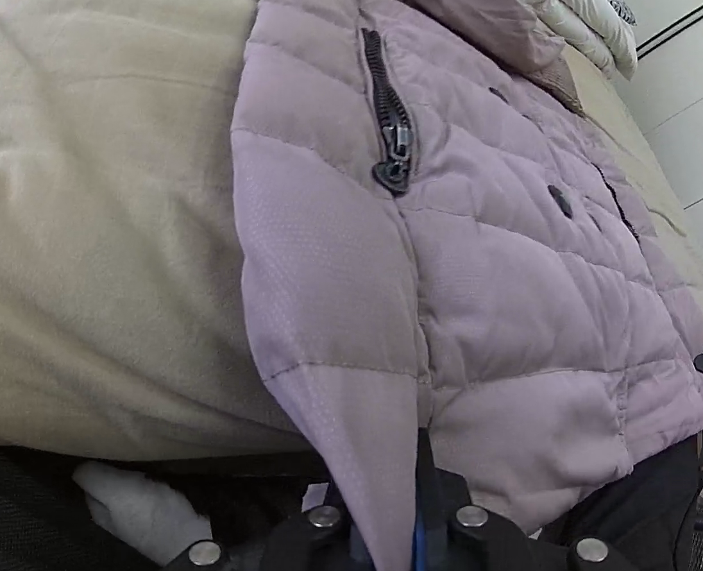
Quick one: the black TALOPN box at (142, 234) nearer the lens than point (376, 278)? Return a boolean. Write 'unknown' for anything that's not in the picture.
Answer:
unknown
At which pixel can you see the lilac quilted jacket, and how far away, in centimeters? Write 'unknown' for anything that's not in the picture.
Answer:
(490, 252), 18.4 centimetres
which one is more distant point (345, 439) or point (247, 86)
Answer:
Point (247, 86)
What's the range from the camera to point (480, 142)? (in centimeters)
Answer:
~22.6 centimetres
